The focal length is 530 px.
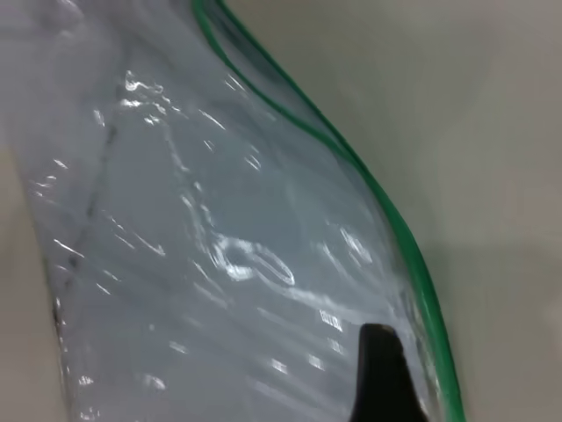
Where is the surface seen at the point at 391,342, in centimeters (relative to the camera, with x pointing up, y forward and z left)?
(-2.7, 11.3, -2.4)

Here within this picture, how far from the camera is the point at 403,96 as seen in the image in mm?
322

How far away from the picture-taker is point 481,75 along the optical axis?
317mm

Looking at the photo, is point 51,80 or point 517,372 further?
point 51,80

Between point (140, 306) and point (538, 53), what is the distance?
279mm

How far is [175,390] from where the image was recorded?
311 mm

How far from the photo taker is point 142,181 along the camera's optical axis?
1.104ft

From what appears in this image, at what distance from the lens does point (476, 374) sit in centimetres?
29.9

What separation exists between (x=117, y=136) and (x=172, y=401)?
166mm

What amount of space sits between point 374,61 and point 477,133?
0.074m

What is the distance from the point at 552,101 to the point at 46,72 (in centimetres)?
31.4

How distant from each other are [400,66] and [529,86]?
7.4 centimetres

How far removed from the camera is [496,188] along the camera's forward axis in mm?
309

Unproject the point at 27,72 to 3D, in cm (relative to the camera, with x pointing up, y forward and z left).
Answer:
(9.4, 35.5, 16.4)

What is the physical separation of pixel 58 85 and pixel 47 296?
13.7cm

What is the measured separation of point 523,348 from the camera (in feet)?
0.974

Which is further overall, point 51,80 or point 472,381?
point 51,80

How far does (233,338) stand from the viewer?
0.312 m

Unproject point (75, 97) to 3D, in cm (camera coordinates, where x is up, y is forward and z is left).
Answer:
(7.7, 35.0, 13.0)

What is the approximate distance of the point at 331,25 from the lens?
332 mm
